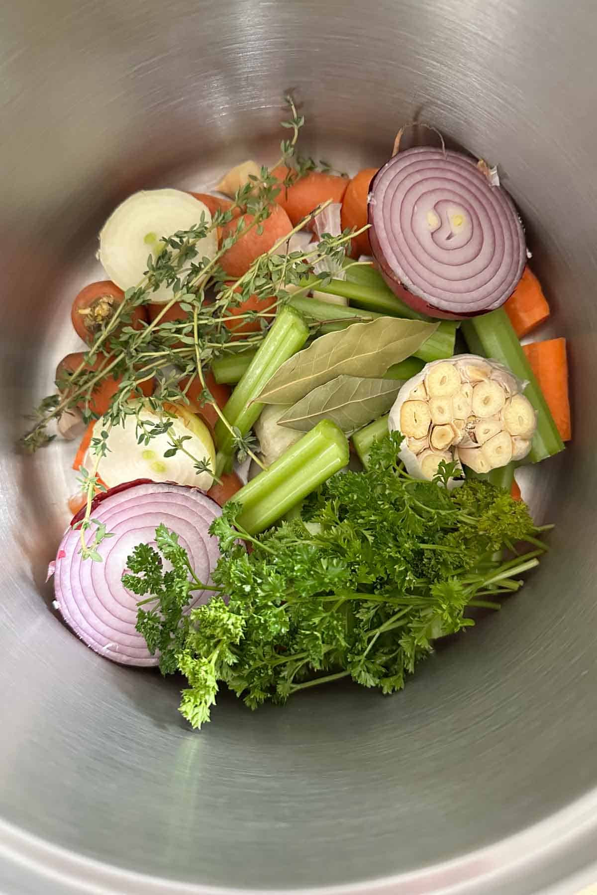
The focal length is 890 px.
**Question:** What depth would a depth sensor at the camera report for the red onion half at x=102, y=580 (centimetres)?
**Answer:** ~40.5 centimeters

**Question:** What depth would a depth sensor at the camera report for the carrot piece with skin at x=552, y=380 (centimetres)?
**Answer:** ~43.7 centimeters

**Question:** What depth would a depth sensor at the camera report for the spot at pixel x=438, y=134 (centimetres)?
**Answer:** ~44.1 centimeters

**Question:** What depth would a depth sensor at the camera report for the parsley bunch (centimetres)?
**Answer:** ~34.7 centimeters

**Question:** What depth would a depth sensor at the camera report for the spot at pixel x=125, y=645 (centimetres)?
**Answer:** ~39.9 centimeters

